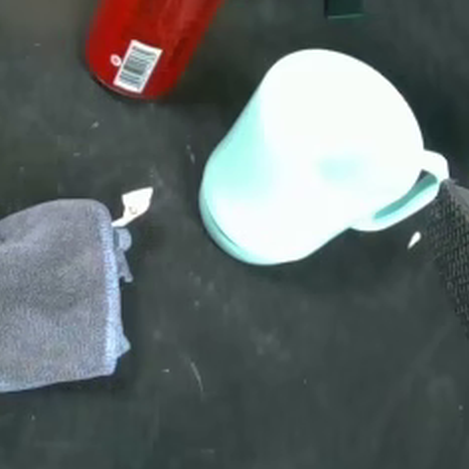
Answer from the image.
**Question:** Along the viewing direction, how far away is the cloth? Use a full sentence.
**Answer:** By my estimate, the cloth is 0.253 m from the camera.

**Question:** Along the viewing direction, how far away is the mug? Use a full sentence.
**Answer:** By my estimate, the mug is 0.276 m from the camera.

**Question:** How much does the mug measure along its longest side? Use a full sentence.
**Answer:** The physical length of the mug comes to roughly 0.112 m.

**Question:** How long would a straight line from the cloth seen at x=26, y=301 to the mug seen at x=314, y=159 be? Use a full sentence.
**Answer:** As the crow flies, the cloth to the mug is 0.135 m.

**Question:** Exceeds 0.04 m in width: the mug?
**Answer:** yes

